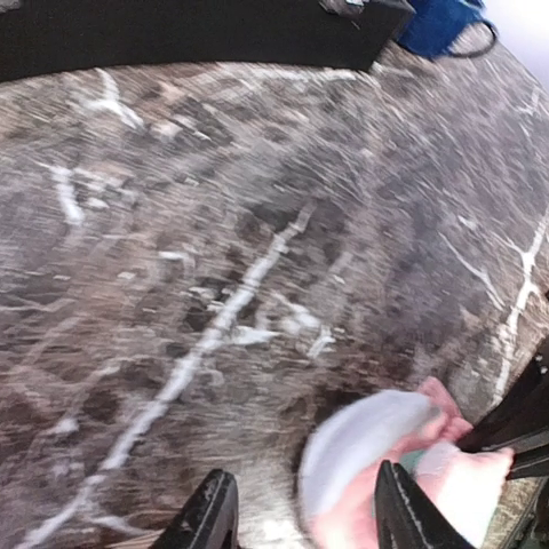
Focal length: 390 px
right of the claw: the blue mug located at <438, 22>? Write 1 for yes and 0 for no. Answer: 1
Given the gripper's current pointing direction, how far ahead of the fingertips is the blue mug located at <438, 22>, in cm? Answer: about 33.3 centimeters
